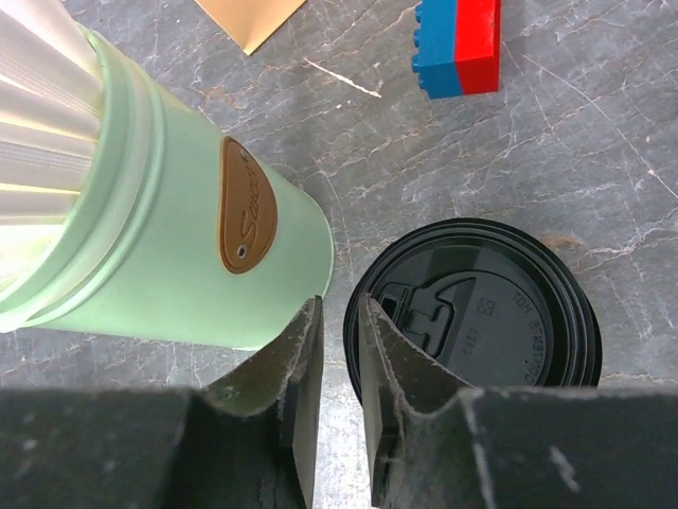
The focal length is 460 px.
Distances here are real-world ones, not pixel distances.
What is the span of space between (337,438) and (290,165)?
16.5 centimetres

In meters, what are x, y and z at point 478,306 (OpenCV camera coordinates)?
(0.051, 0.019, 0.168)

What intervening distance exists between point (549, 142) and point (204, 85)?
0.247 m

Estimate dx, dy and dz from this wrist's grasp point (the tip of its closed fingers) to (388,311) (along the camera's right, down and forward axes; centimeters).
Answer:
(1.8, 0.4, 2.6)

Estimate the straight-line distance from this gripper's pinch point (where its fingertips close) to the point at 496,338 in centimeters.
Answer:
6.0

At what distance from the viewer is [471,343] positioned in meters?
0.166

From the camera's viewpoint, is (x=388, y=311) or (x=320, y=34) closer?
(x=388, y=311)

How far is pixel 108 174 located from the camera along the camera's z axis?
5.12 inches

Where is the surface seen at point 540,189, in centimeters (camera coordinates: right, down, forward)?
(10.1, -3.3, 22.8)

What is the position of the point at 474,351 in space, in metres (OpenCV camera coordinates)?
(0.049, 0.035, 0.166)

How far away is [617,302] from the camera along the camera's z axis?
0.203 metres

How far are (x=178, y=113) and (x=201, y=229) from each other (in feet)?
0.136

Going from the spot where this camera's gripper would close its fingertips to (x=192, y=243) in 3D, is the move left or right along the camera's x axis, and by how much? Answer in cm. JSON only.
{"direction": "left", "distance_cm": 5.3}

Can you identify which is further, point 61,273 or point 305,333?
point 61,273

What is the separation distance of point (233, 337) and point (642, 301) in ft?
0.626

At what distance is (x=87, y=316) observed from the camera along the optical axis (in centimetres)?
15.4

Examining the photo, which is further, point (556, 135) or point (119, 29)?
point (119, 29)

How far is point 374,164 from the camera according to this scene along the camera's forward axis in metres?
0.270

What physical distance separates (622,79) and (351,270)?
169 millimetres

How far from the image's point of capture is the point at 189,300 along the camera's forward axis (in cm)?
17.7

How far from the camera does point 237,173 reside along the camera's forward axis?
184mm

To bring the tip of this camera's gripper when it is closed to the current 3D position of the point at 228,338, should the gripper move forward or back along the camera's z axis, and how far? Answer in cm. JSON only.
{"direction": "forward", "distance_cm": 7.8}

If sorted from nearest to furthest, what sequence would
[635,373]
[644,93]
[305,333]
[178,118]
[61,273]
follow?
[305,333] → [61,273] → [178,118] → [635,373] → [644,93]

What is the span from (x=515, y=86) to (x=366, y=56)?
3.82 inches

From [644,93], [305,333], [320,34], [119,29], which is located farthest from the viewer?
[119,29]

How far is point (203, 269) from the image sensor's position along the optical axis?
6.80 inches

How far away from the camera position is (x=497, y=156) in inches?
9.49
